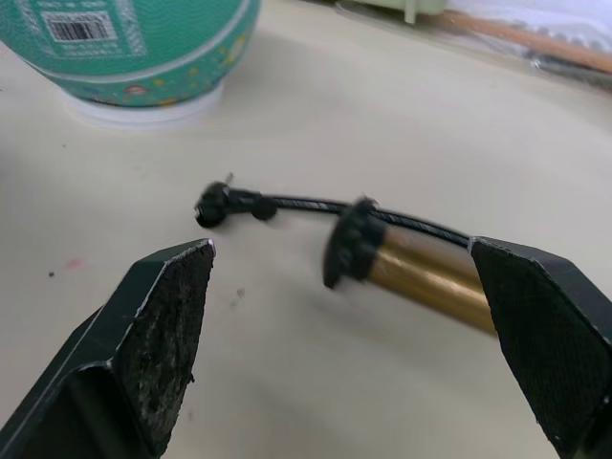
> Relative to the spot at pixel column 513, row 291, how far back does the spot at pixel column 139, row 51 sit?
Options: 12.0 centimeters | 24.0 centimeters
12.0 centimeters
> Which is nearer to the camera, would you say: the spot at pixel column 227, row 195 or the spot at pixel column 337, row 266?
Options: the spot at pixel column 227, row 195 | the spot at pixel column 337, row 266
the spot at pixel column 337, row 266
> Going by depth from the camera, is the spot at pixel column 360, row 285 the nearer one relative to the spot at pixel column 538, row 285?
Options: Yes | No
No
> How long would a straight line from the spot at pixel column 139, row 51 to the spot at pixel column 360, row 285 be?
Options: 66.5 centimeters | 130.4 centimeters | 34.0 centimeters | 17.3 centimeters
17.3 centimeters
